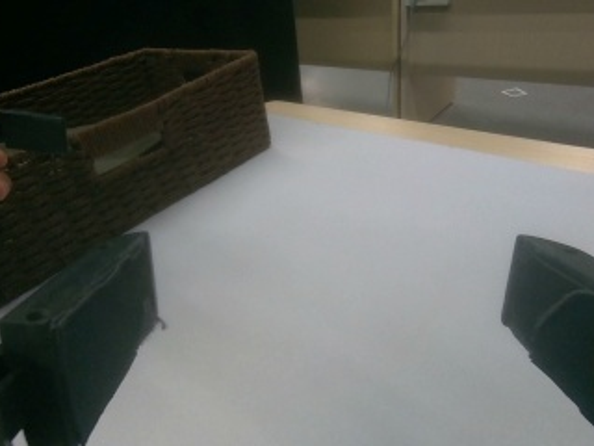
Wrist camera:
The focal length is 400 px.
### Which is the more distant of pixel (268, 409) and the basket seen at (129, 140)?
The basket seen at (129, 140).

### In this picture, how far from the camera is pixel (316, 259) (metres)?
0.350 m.

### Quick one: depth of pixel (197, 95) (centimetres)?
43.7 cm.

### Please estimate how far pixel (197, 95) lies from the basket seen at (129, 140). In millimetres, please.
92 mm.

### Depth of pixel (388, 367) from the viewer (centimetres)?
25.7 cm.

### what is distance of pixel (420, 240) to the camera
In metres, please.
0.351 m.

